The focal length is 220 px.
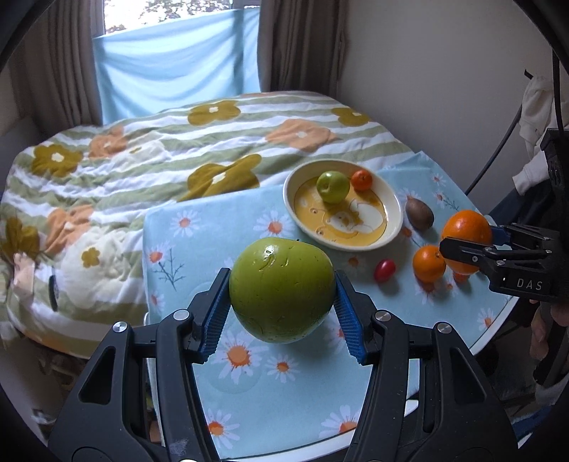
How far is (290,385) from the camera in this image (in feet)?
0.63

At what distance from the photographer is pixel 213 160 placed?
2.419ft

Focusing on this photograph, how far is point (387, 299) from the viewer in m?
0.26

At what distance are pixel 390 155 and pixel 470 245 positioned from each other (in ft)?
2.52

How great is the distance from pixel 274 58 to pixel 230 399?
1.61 metres

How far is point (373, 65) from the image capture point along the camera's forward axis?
38.78 inches

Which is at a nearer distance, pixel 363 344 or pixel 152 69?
pixel 363 344

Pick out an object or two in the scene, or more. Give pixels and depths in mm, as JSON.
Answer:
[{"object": "green apple", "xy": [281, 290], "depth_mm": 91}, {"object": "orange", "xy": [466, 227], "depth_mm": 141}]

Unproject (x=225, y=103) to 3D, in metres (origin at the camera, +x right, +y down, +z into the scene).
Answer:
(-0.298, -0.587, 1.002)

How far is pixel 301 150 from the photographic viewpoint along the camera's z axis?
0.77m

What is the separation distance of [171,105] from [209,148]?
803mm

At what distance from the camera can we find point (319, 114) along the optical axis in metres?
1.03

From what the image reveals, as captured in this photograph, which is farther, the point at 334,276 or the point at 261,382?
the point at 261,382

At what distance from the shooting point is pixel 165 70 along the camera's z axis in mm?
1019

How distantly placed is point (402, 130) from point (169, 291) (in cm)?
124.8

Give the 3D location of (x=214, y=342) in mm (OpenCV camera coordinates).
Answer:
(-28, 52, 77)

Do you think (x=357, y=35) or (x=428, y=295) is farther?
(x=357, y=35)

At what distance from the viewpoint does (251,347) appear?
0.22m
